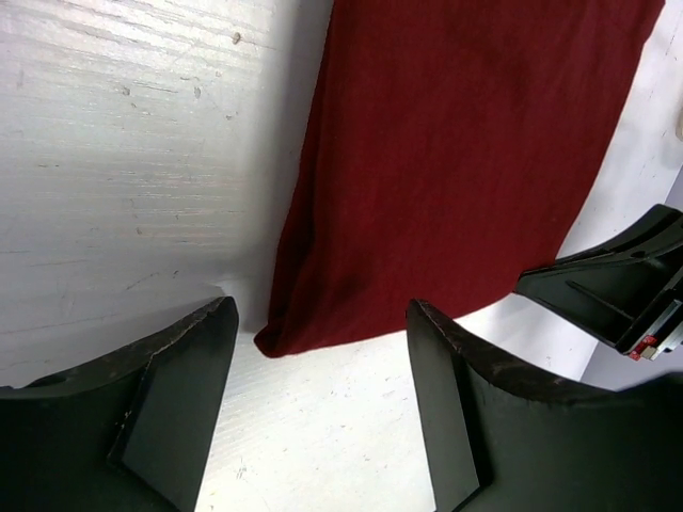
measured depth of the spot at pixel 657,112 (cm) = 39.0
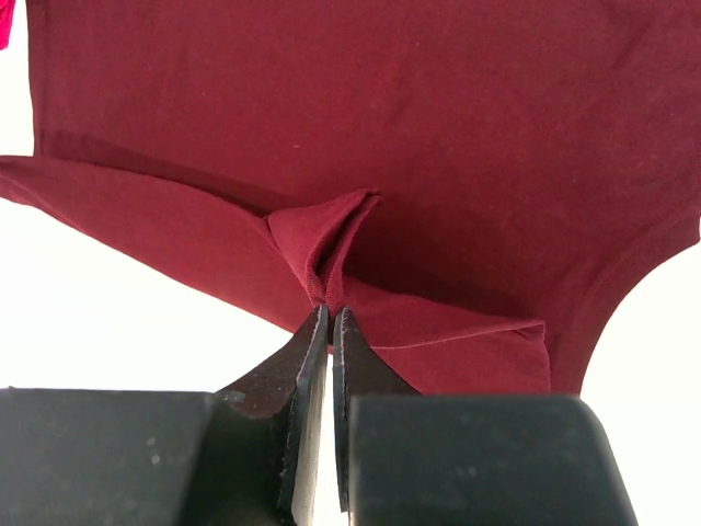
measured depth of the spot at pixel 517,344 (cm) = 30.2
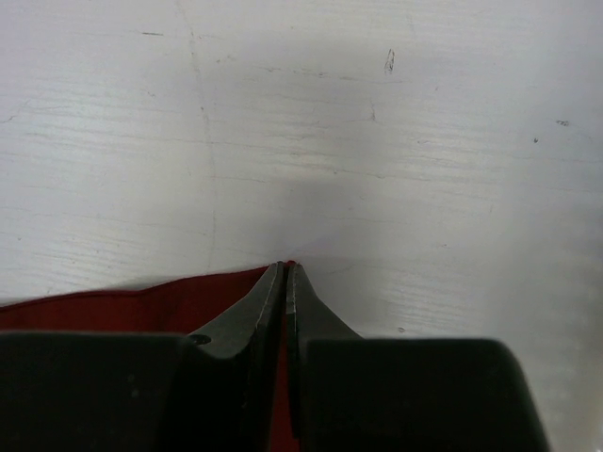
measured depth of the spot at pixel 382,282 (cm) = 14.7
